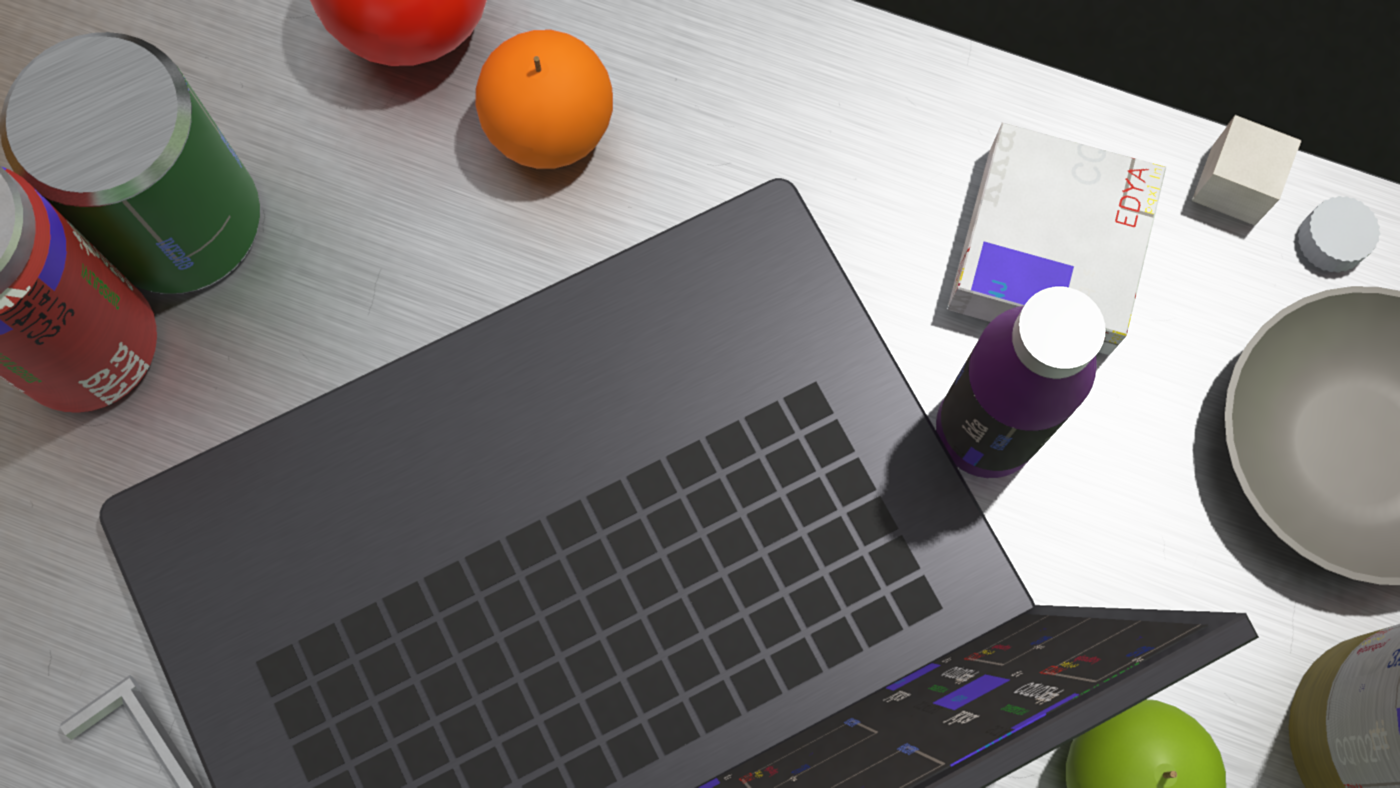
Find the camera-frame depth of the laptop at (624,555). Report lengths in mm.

approx. 657 millimetres

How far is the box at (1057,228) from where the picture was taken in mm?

approx. 680 millimetres

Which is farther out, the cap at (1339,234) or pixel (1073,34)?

pixel (1073,34)

